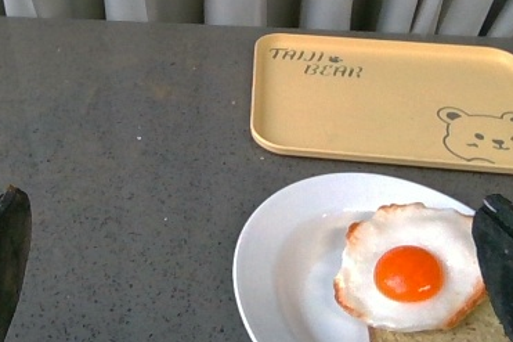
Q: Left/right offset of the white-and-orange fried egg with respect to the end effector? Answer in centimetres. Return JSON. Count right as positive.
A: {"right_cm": 11.9}
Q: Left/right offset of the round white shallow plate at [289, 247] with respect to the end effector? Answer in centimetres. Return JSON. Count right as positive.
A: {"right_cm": 5.5}
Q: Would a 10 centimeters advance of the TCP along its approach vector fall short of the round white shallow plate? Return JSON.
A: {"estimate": true}
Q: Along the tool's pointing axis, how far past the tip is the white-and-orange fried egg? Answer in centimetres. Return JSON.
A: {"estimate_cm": 15.4}
